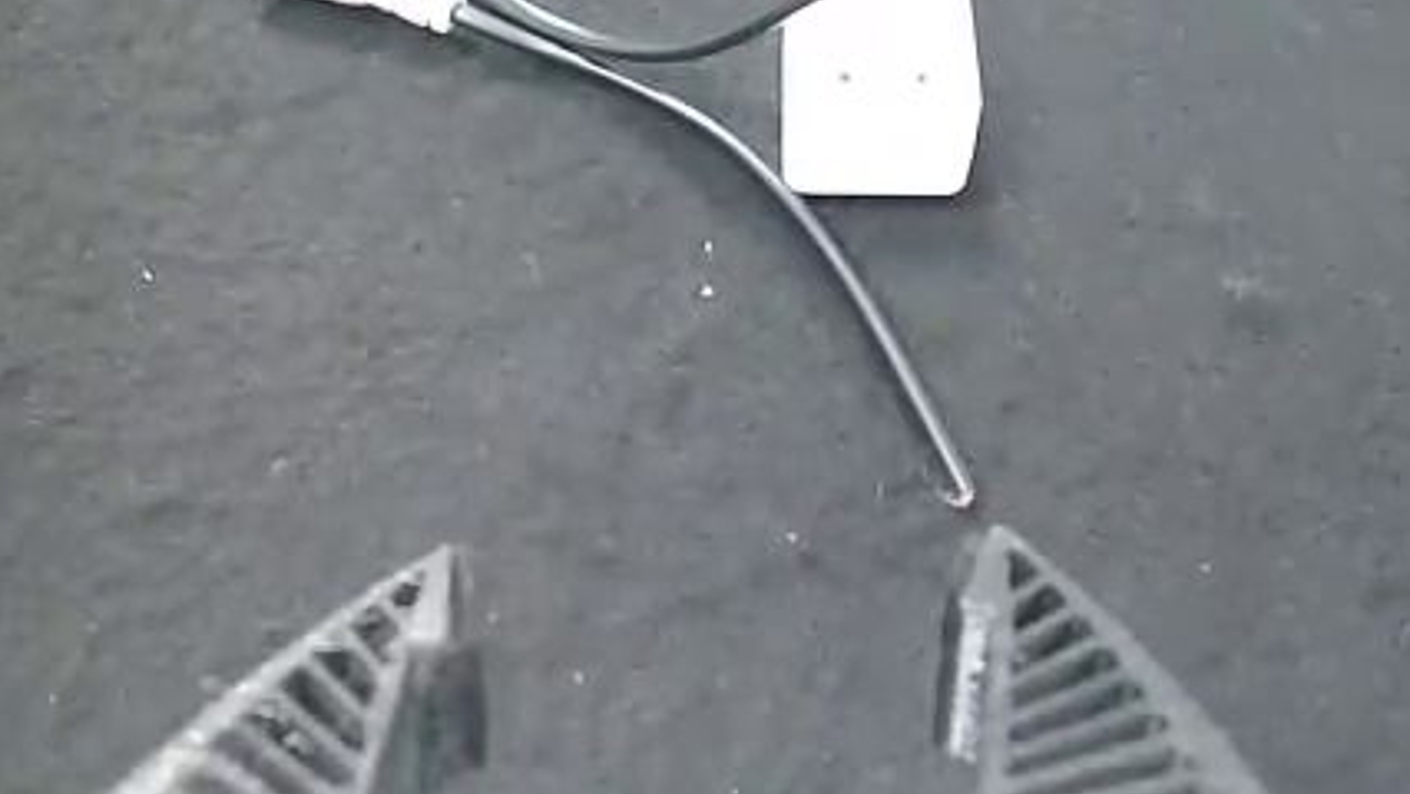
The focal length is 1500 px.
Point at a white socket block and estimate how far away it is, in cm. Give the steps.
Position in the image: (878, 61)
Opposite edges: (782, 57), (978, 57)
Size in pixels = 978 - 782 = 196 px
Real size: about 3.0 cm
Distance = focal length * real size / size in pixels = 1500 * 3.0 / 196 = 23.0 cm
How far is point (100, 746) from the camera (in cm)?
20.2
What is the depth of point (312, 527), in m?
0.218
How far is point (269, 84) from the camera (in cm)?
26.3
